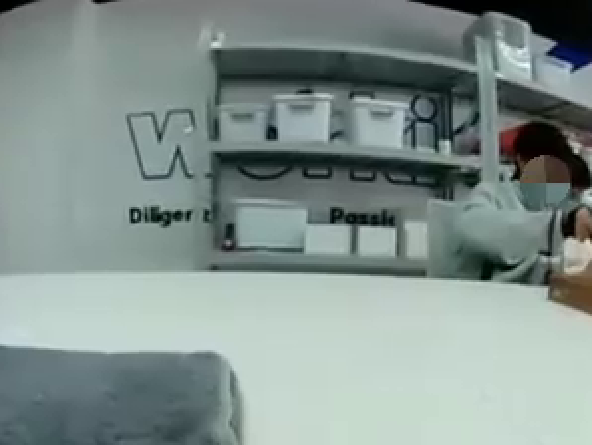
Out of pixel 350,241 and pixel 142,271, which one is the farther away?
Pixel 142,271.
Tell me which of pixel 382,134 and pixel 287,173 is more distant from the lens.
Pixel 287,173.
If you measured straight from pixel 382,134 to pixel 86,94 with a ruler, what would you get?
1.93 meters.
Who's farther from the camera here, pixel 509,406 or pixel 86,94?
Pixel 86,94.
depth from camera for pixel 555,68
2.21 meters.
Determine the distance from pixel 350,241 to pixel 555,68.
1.80 meters.
